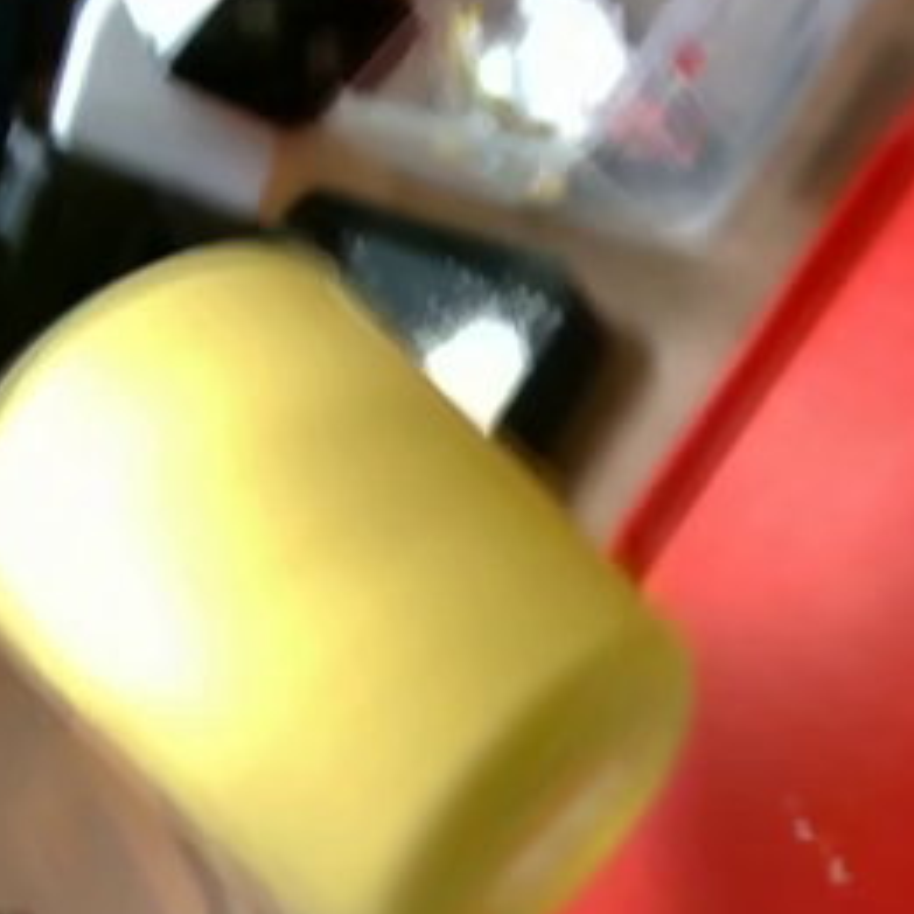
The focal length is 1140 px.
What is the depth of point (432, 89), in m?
0.698
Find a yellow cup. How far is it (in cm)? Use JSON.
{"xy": [292, 583], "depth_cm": 13.0}
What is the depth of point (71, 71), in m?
0.219
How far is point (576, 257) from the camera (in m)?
0.553
